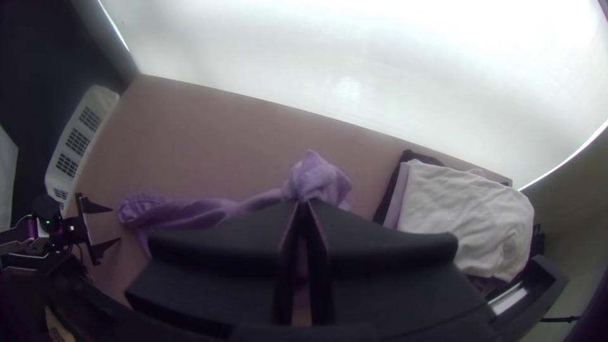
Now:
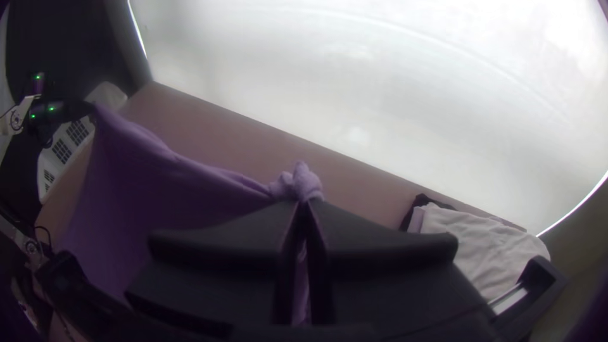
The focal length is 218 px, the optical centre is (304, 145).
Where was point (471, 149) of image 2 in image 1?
[453, 105]
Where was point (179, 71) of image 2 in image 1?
[164, 59]
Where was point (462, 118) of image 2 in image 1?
[441, 77]
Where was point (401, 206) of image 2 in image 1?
[388, 162]
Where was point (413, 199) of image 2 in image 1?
[400, 155]
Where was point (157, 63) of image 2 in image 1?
[141, 55]
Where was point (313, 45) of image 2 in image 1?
[292, 21]
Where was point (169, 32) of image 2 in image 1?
[148, 25]
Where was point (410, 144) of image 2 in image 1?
[395, 102]
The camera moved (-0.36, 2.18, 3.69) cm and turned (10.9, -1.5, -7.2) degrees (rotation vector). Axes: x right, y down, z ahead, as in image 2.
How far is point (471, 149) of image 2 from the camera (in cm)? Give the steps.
In image 1: (453, 105)
Lens distortion: too large to triangulate
Estimated depth ≈ 37.3 cm
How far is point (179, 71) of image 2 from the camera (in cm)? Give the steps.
In image 1: (164, 59)
Lens distortion: too large to triangulate
Estimated depth ≈ 73.5 cm
